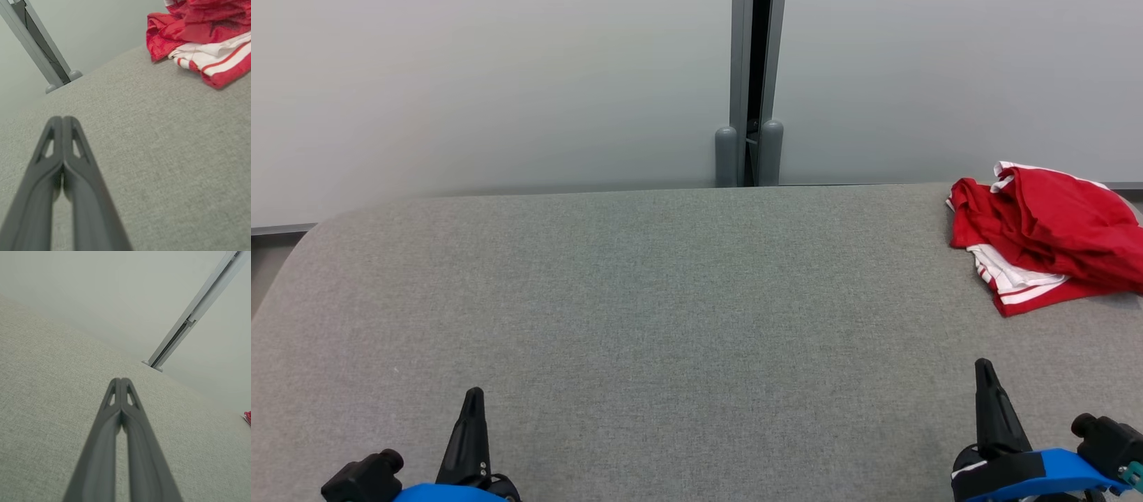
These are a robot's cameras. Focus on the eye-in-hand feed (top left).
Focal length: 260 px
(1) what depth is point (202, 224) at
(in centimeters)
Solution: 17.9 cm.
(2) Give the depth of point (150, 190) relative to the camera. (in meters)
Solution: 0.207 m.
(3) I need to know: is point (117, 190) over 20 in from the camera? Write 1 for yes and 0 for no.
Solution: 0
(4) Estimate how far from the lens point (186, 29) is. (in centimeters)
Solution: 31.9 cm.
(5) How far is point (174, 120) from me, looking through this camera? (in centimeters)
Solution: 25.5 cm.
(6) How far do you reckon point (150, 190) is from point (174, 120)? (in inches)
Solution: 3.1 in.
